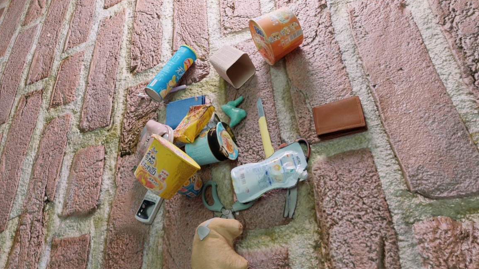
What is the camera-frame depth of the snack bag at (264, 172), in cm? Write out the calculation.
Opposite edges: (233, 188), (307, 156)
Real size across the line of sight ≈ 20.2 cm
Apparent size = √((307 - 233)² + (188 - 156)²) = 81 px
Focal length ≈ 380 px
Distance = focal length · real size / apparent size = 380 · 20.2 / 81 = 94.8 cm
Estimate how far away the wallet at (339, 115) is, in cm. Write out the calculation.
Opposite edges: (314, 125), (363, 112)
Real size across the line of sight ≈ 12.7 cm
Apparent size = √((363 - 314)² + (125 - 112)²) = 51 px
Distance = focal length · real size / apparent size = 380 · 12.7 / 51 = 94.6 cm
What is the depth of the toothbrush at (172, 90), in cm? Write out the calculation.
Opposite edges: (137, 96), (186, 87)
Real size across the line of sight ≈ 17.2 cm
Apparent size = √((186 - 137)² + (96 - 87)²) = 50 px
Distance = focal length · real size / apparent size = 380 · 17.2 / 50 = 130.7 cm
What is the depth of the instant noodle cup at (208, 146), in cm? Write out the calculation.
Opposite edges: (187, 154), (230, 127)
Real size across the line of sight ≈ 13.9 cm
Apparent size = √((230 - 187)² + (154 - 127)²) = 51 px
Distance = focal length · real size / apparent size = 380 · 13.9 / 51 = 103.6 cm
